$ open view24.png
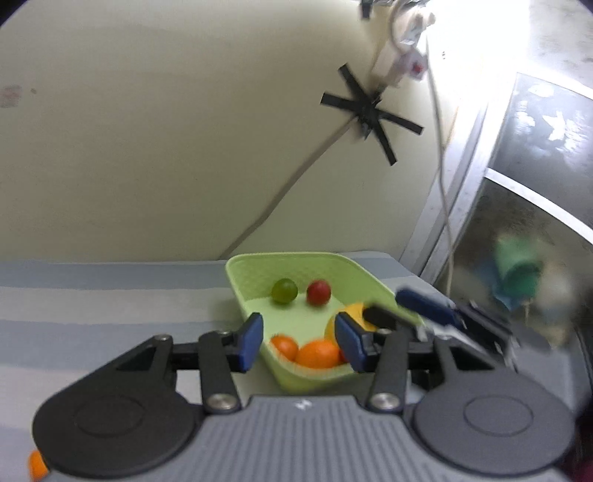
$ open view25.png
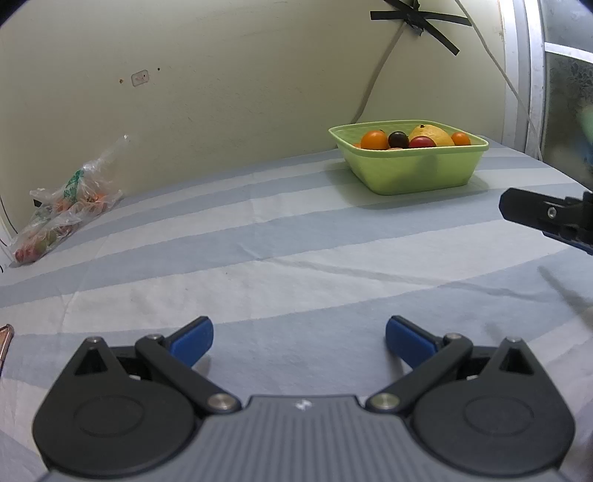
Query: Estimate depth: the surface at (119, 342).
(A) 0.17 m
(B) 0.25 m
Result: (A) 0.17 m
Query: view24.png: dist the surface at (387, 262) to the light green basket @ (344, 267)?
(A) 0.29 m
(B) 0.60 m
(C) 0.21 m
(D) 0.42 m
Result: (C) 0.21 m
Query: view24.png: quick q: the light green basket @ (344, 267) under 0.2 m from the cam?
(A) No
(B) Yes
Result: (A) No
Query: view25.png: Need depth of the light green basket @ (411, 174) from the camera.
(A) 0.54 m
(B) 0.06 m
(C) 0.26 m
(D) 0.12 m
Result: (C) 0.26 m
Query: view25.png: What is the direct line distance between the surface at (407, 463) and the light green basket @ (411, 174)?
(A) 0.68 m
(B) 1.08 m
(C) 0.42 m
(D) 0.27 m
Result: (D) 0.27 m
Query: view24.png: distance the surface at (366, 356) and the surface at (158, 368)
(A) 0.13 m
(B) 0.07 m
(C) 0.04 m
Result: (B) 0.07 m
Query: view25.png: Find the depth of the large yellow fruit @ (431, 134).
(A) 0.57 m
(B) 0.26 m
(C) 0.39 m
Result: (B) 0.26 m
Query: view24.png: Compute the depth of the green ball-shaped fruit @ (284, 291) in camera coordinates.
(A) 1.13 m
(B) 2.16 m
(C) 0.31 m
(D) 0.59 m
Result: (C) 0.31 m
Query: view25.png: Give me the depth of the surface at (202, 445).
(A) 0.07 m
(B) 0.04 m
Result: (B) 0.04 m
